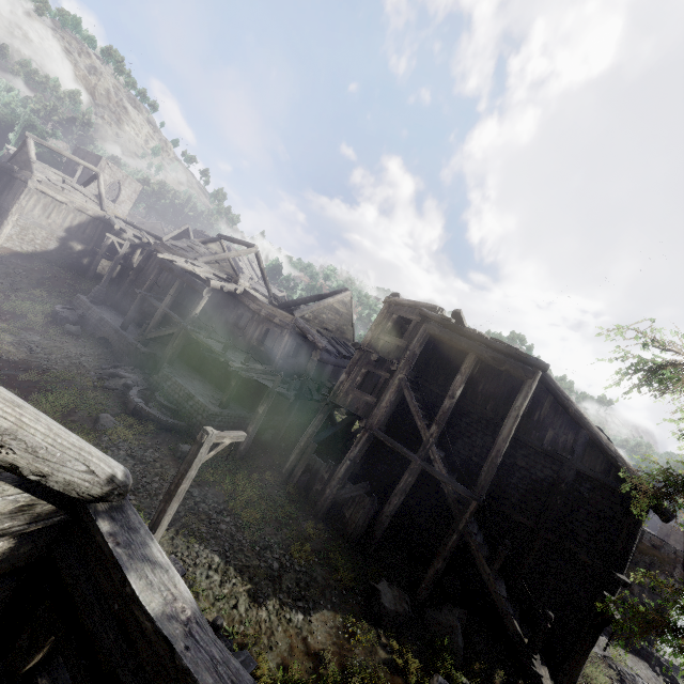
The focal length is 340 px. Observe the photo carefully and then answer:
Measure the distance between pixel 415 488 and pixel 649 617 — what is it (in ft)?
28.2

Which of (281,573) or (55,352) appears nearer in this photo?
(281,573)

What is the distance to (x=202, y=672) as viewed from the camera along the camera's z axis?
2.59m

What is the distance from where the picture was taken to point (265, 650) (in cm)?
866

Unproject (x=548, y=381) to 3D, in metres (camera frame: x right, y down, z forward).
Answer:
(8.66, 1.63, 14.33)

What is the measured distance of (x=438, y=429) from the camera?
13.5 m

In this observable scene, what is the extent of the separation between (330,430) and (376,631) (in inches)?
317

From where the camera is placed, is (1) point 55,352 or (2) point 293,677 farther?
(1) point 55,352

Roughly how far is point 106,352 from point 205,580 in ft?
50.4

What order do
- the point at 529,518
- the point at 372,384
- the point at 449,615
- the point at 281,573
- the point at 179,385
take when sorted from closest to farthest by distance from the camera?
1. the point at 281,573
2. the point at 449,615
3. the point at 529,518
4. the point at 179,385
5. the point at 372,384

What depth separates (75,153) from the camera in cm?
4416

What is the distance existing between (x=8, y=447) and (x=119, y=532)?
1.35 m

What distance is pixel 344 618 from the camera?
10.4 m

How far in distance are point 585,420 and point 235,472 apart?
566 inches

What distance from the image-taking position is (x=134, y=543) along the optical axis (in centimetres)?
321

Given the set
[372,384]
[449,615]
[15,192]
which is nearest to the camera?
[449,615]

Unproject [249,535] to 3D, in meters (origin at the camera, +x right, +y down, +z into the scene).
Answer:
(-3.18, 6.66, 11.75)

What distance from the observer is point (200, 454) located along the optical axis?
311 inches

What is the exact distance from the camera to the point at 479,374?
611 inches

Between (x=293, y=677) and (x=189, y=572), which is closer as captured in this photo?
(x=293, y=677)

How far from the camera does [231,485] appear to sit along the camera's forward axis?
43.0 feet

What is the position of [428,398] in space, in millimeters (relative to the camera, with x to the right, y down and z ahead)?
(4053, 2643, 16109)

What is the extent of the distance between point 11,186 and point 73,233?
487cm
